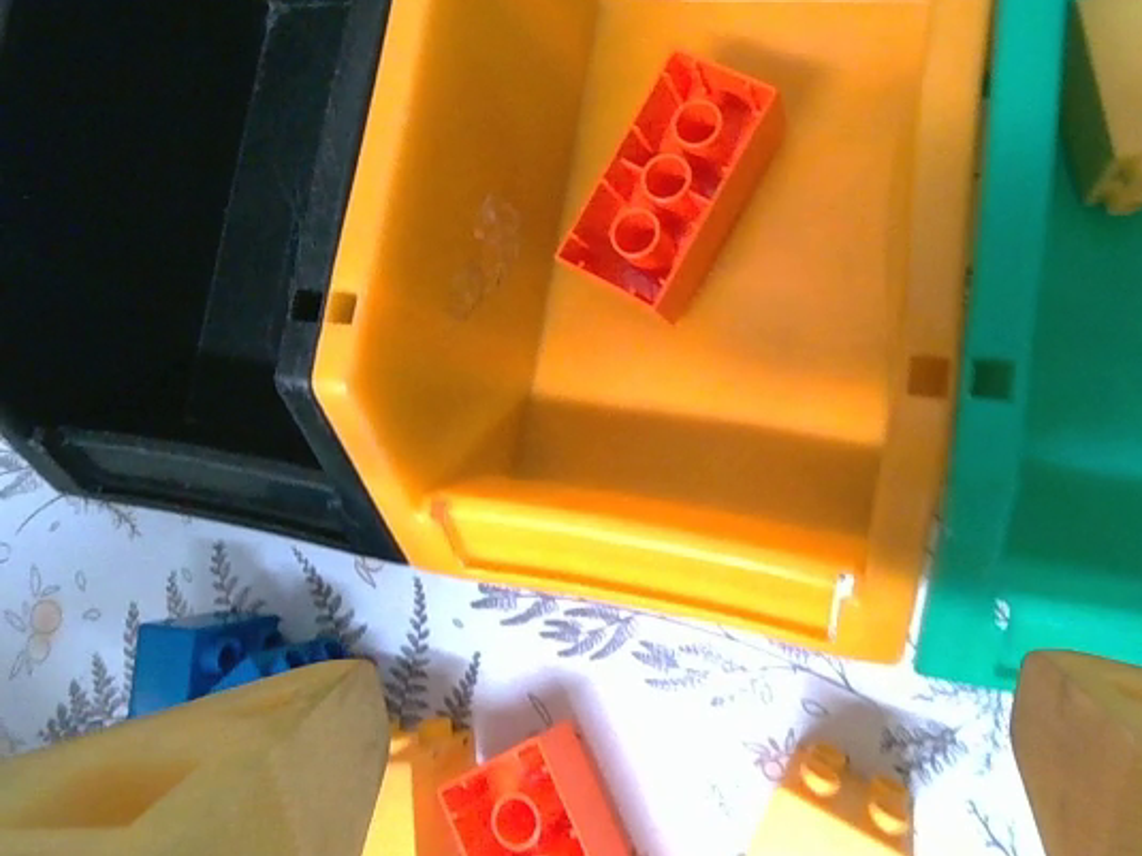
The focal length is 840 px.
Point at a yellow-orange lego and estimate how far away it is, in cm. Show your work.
Position in the image: (837, 827)
Endpoints: (765, 816), (910, 816)
Size in the image = 910 - 765 = 145 px
Physical size ≈ 3.1 cm
Depth = focal length * physical size / size in the image = 840 * 3.1 / 145 = 18.0 cm
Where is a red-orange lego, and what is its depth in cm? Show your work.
Position in the image: (656, 218)
Endpoints: (618, 288), (738, 73)
Size in the image = sqrt((738 - 618)^2 + (288 - 73)^2) = 246 px
Physical size ≈ 6.2 cm
Depth = focal length * physical size / size in the image = 840 * 6.2 / 246 = 21.2 cm
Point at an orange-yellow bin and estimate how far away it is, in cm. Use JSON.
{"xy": [733, 464], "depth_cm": 21.8}
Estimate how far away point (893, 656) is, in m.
0.173
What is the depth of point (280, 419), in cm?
25.7
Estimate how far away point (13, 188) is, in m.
0.211
